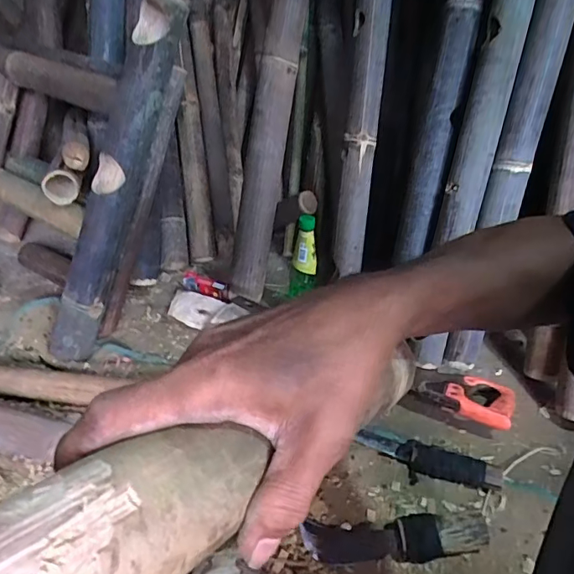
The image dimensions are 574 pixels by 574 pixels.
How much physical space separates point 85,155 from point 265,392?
2.036ft

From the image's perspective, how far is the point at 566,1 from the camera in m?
0.701

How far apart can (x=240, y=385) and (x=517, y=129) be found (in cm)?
73.8

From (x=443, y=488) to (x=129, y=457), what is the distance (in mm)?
600

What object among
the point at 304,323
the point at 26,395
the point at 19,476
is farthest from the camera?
the point at 26,395

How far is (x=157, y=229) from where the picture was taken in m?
1.023

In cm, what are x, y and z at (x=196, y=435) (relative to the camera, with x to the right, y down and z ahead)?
(-4.0, 6.5, 21.7)

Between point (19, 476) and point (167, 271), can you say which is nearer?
point (19, 476)

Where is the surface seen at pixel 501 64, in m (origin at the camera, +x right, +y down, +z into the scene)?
(0.334, -0.347, 0.747)

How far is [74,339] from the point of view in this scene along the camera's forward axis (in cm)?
82.8

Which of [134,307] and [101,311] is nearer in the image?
[101,311]

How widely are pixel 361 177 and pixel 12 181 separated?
2.174 ft

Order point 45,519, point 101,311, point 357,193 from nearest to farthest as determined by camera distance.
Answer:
1. point 45,519
2. point 101,311
3. point 357,193

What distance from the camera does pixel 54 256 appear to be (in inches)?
39.95

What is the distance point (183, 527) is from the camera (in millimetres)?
192

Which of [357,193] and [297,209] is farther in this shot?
[297,209]

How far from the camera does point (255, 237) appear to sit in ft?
3.210

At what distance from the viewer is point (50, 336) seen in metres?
0.864

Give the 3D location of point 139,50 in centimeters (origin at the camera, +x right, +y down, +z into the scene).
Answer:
(-22.5, -36.1, 74.2)

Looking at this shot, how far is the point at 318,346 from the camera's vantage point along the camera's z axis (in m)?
0.227

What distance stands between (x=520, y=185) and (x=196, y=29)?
0.878 m

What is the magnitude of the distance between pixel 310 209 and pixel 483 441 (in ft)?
1.913

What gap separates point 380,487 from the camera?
2.242ft
